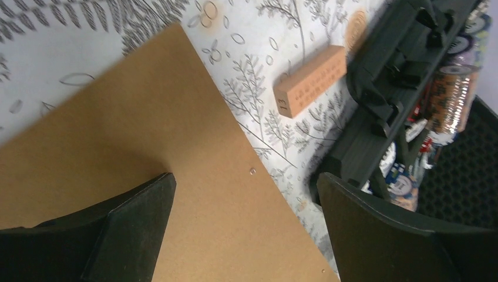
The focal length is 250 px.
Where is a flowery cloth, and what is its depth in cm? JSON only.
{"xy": [66, 37], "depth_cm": 10.2}
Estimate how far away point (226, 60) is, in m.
0.156
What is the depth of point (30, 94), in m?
0.101
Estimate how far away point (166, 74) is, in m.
0.132
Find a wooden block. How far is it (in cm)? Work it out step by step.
Location: (301, 87)
Edge pixels: (301, 67), (322, 92)
Span in the image = √((322 - 301)² + (92 - 67)²) = 33 px
Physical span ≈ 2.7 cm
Distance = focal length · physical span / span in the image = 250 · 2.7 / 33 = 20.5 cm
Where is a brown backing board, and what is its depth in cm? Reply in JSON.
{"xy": [147, 123], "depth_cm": 13.3}
